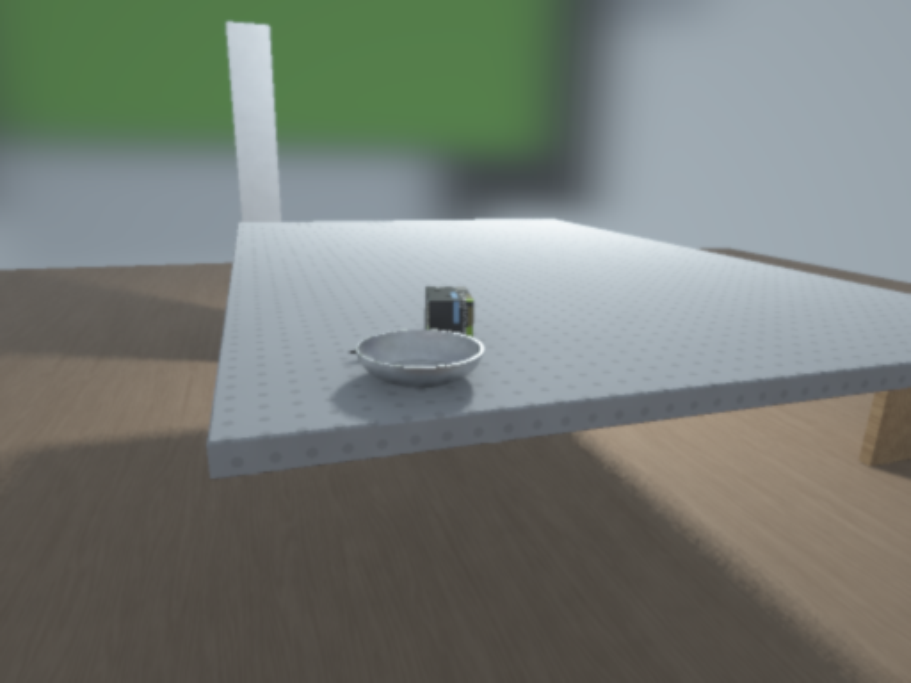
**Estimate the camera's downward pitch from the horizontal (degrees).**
17

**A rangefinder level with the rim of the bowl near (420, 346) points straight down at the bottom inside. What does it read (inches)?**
1.0

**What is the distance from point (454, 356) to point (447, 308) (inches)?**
2.8

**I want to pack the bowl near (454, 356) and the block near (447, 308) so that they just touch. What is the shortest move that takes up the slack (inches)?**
1.3

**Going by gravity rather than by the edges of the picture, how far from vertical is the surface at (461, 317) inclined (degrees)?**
0

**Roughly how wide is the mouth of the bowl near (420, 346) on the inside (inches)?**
4.4

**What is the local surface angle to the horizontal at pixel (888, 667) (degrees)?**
0

